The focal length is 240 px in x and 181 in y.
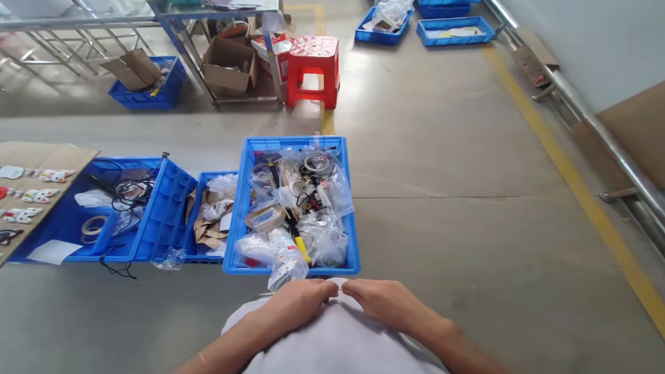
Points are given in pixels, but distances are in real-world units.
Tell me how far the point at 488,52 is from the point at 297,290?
2867mm

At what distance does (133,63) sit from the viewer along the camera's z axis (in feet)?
4.84

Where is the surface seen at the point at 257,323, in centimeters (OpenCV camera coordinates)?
(-10.4, 24.7, 30.8)

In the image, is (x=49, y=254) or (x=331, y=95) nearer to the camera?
(x=49, y=254)

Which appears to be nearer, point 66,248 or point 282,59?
point 66,248

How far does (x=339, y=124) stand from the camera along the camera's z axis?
1.78 meters

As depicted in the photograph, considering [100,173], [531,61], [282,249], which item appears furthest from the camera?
[531,61]

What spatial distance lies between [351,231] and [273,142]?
0.54 meters

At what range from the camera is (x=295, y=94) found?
173.2cm

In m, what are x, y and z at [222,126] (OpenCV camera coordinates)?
(-0.906, -0.655, 1.822)

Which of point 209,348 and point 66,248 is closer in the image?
point 209,348

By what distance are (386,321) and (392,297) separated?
44 mm

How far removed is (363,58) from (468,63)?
33.61 inches

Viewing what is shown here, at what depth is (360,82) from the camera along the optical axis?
195.3cm

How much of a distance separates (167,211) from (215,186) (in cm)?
33.4

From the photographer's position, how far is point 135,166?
3.558ft

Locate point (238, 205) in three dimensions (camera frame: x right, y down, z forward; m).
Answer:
(-0.320, 0.081, 0.757)

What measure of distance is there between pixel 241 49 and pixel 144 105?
37.67 inches

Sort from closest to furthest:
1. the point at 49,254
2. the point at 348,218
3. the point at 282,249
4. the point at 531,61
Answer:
the point at 282,249
the point at 348,218
the point at 49,254
the point at 531,61

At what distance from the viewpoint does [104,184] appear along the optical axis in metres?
1.03

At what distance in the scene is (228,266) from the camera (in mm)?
668

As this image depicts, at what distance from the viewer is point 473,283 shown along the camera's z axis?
4.442ft

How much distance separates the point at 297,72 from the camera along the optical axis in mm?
1544
